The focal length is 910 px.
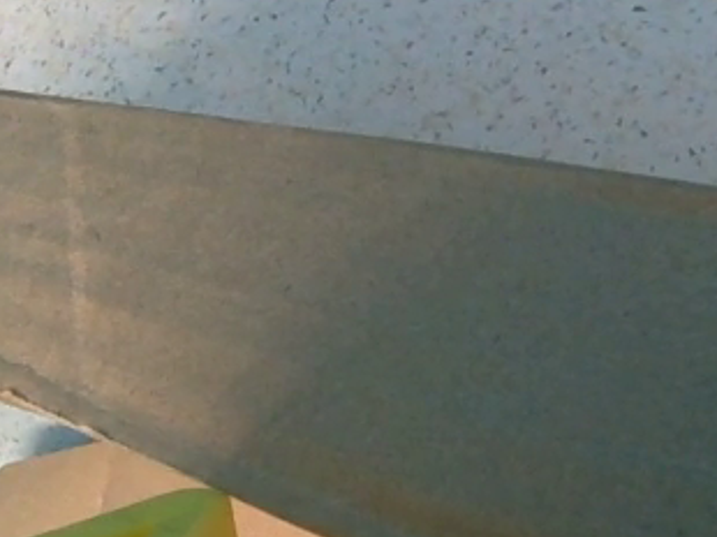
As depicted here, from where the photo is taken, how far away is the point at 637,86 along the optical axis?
11.23 inches

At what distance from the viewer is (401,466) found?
0.285 ft

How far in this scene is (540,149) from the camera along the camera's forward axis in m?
0.30

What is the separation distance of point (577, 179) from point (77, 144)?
3.01 inches

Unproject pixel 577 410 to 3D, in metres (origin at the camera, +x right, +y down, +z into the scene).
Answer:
(0.018, 0.012, 0.075)

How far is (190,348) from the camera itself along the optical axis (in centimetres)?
10.4

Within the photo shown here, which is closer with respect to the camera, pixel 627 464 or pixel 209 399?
pixel 627 464

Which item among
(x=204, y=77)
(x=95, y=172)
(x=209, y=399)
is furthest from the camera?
(x=204, y=77)

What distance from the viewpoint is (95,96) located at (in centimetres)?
40.8

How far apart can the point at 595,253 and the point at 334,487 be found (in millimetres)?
34

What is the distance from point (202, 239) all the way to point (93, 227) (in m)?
0.02

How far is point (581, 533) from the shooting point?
73 millimetres

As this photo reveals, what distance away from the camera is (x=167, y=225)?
0.370 feet

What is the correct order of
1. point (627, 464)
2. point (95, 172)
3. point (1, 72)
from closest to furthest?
point (627, 464)
point (95, 172)
point (1, 72)

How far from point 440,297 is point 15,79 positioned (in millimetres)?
399

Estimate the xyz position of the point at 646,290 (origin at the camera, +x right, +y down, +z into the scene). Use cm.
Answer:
(2.5, 0.2, 7.7)

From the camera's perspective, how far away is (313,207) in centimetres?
10.1

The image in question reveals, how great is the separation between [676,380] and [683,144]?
222mm

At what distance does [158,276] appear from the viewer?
0.366 ft

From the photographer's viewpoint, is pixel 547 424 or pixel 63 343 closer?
pixel 547 424

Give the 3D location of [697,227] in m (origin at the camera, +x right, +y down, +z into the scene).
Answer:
(0.030, -0.003, 0.077)

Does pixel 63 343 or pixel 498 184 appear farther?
pixel 63 343

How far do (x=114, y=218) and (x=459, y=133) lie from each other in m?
0.21
